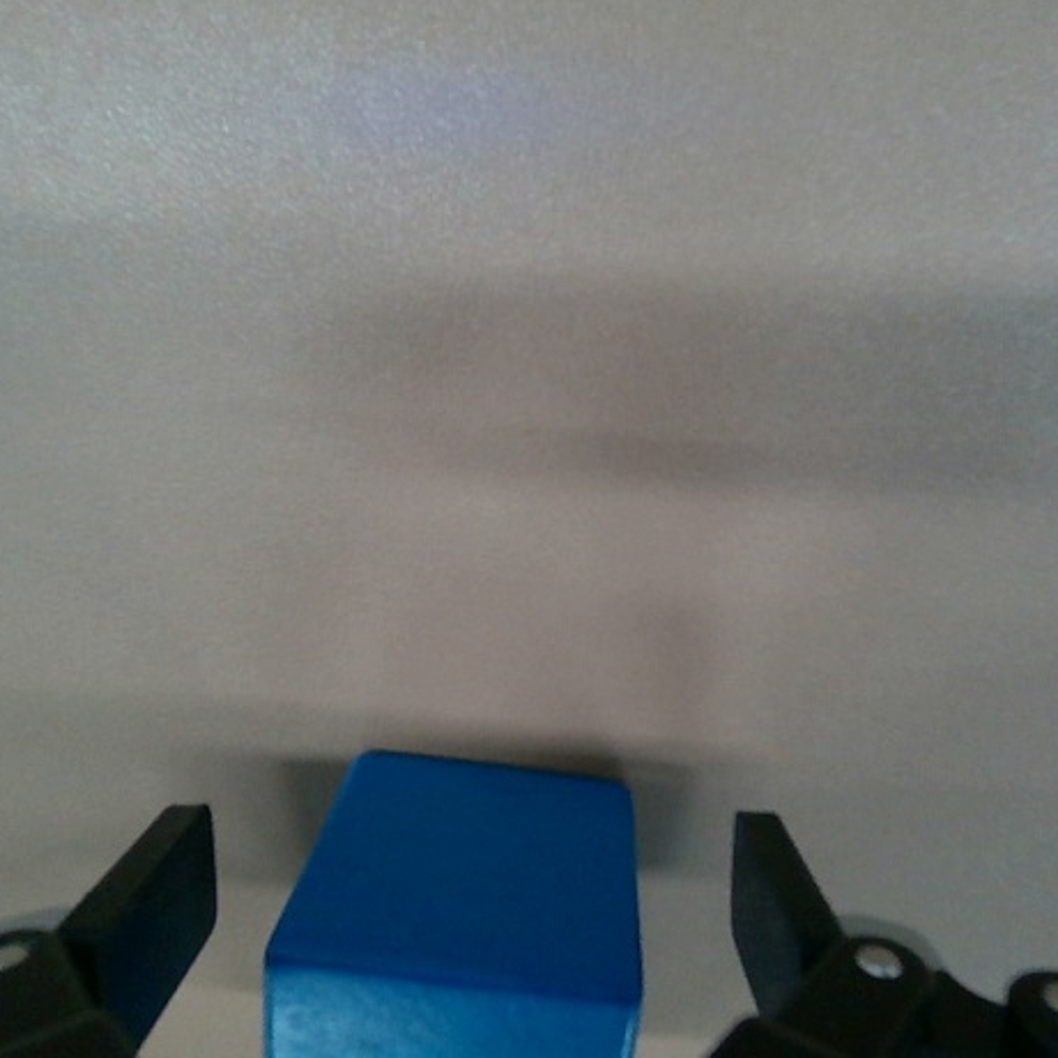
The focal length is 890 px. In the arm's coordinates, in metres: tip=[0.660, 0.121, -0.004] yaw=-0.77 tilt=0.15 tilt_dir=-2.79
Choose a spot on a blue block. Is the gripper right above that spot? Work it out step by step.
Blue block: at (461, 914)
Spot straight below the gripper: (483, 833)
Gap right in the image ≈ 0.001 m
Gap up in the image ≈ 0.012 m, ignoring height (the point only appears below the landing spot because of the viewpoint)
Image right, in the arm's axes = (cos(yaw), sin(yaw)) = (cos(-0.77), sin(-0.77)) = (0.718, -0.696)
Image up, in the arm's axes = (-sin(yaw), cos(yaw)) = (0.696, 0.718)
Move = gap right × image right + gap up × image up = 0.001 × (0.718, -0.696) + 0.012 × (0.696, 0.718) = (0.009, 0.008) m
Target = tip + move = (0.660, 0.121) + (0.009, 0.008) = (0.669, 0.129) m
Distance to move = √(0.009² + 0.008²) = 0.012 m
Lined up (within 0.02 m)? 0.012 < 0.02, so yes
